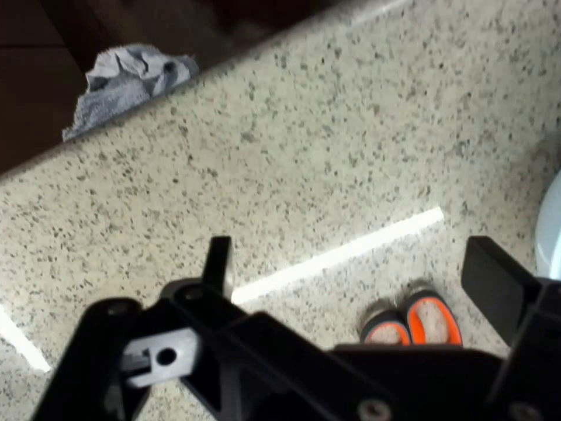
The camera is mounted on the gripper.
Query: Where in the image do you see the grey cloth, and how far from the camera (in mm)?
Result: 128,82, 354 mm
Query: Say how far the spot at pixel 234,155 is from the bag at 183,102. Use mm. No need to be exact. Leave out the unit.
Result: No bag visible
